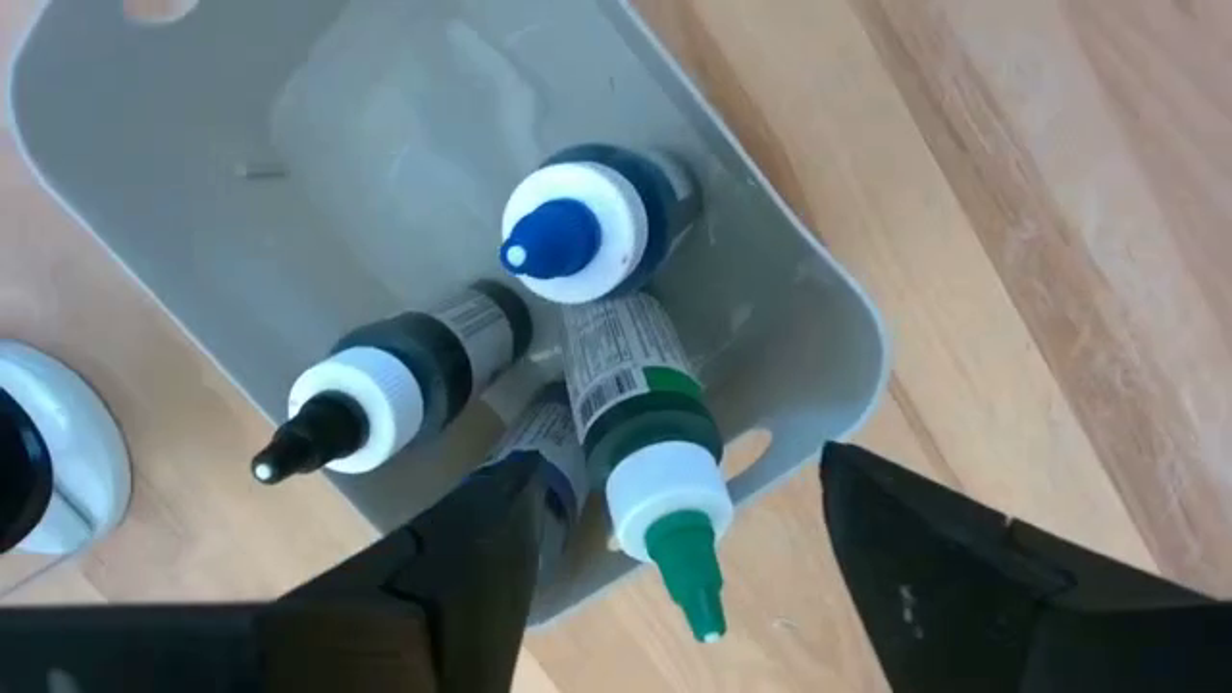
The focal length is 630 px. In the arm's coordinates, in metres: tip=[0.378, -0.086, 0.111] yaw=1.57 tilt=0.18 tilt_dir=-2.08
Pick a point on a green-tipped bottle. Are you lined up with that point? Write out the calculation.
Green-tipped bottle: pixel (653, 453)
Where the gripper would land: (686, 420)
Offset right in the picture: about -0.006 m
Offset up in the picture: about -0.005 m
Picture right, in the arm's axes = (cos(yaw), sin(yaw)) = (cos(1.57), sin(1.57)) = (0.001, 1.000)
Picture up, in the arm's axes = (-sin(yaw), cos(yaw)) = (-1.000, 0.001)
Move = offset right * picture right + offset up * picture up = -0.006 * (0.001, 1.000) + (-0.005) * (-1.000, 0.001) = (0.005, -0.006) m
New position = tip + move = (0.378, -0.086) + (0.005, -0.006) = (0.383, -0.092) m
Distance to move = sqrt(0.005^2 + (-0.006)^2) = 0.008 m
Lined up (within 0.02 m)? 0.008 < 0.02, so yes
